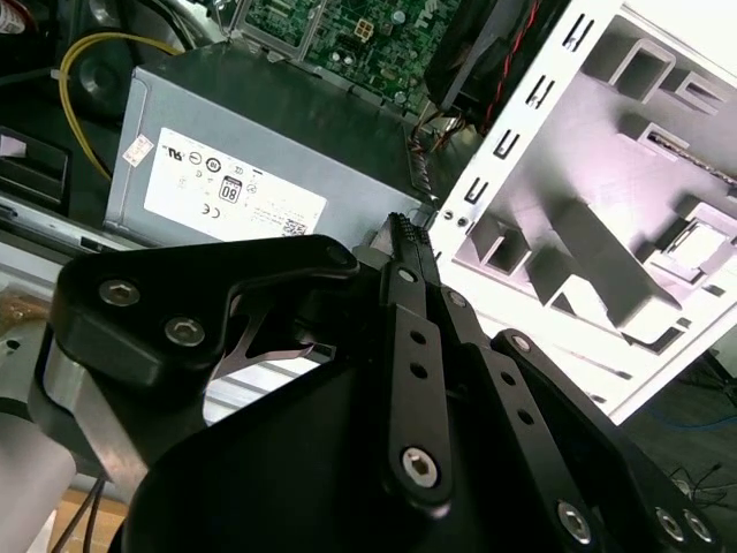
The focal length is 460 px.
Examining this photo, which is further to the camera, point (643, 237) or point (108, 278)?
point (643, 237)

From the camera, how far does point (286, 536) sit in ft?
0.181

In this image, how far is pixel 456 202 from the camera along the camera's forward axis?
0.194 meters

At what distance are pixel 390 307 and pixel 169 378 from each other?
49 millimetres

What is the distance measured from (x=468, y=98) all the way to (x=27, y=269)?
0.444 meters

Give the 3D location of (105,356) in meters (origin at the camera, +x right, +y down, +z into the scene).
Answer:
(-0.041, 0.013, 0.071)

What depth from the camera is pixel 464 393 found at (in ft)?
0.318

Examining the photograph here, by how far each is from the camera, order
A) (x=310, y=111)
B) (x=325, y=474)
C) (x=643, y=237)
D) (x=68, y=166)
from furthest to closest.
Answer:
(x=643, y=237) > (x=310, y=111) > (x=68, y=166) > (x=325, y=474)

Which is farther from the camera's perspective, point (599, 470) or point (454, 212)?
point (454, 212)

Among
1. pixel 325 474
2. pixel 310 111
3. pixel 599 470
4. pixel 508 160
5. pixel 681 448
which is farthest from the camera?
pixel 681 448

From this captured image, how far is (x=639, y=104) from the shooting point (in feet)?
1.067

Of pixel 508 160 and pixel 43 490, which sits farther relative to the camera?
pixel 43 490

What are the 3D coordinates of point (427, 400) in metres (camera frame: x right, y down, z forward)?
(0.010, 0.021, 0.077)

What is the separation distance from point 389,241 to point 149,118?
0.122 m

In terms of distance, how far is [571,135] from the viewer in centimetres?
34.1

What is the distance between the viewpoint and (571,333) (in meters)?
0.447

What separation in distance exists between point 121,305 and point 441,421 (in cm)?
5.5

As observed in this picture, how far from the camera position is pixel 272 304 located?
0.344 ft

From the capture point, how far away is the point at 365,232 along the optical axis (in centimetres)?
21.8

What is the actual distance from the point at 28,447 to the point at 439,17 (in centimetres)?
46.3

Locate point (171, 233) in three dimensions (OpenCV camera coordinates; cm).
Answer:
(-9.6, -2.0, 22.2)

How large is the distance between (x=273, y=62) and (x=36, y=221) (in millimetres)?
167

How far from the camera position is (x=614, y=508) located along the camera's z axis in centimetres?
8.2
